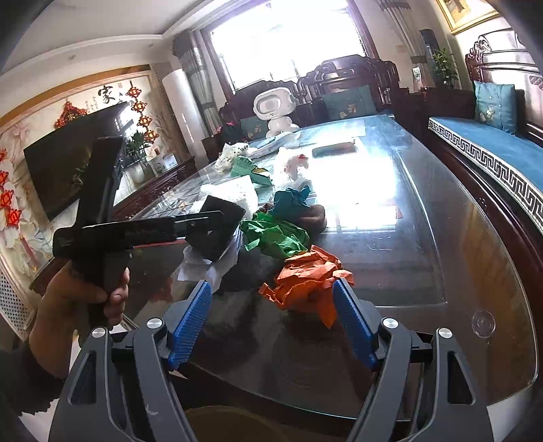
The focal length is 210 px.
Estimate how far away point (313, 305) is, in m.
0.12
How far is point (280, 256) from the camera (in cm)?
18.3
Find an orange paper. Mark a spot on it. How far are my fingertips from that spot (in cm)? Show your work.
Where the fingertips would meet: at (272, 285), depth ~ 12.9 cm
Orange paper: at (308, 275), depth ~ 12.4 cm
Forward = object depth - fingertip depth = 12.4 - 12.9 = -0.5 cm
Right of the fingertips ~ 2.2 cm
Down from the fingertips ~ -0.8 cm
Total distance = sqrt(forward**2 + right**2 + down**2) = sqrt((-0.5)**2 + 2.2**2 + (-0.8)**2) = 2.4 cm
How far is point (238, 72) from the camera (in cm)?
214.8
